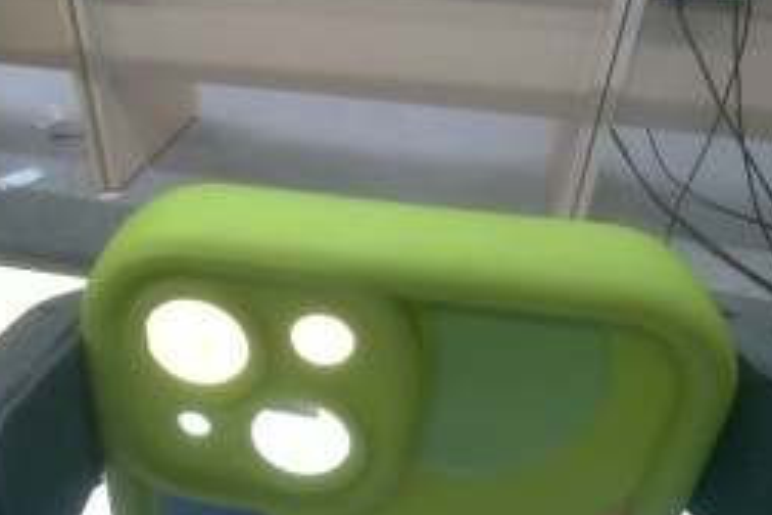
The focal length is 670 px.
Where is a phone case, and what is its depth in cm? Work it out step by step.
Position in the image: (415, 387)
Endpoints: (96, 413), (727, 413)
Size in the image = 727 - 96 = 631 px
Actual size ~ 7.6 cm
Depth = focal length * actual size / size in the image = 670 * 7.6 / 631 = 8.1 cm
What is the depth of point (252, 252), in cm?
7.4
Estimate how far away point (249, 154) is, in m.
2.004
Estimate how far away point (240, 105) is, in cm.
229.7
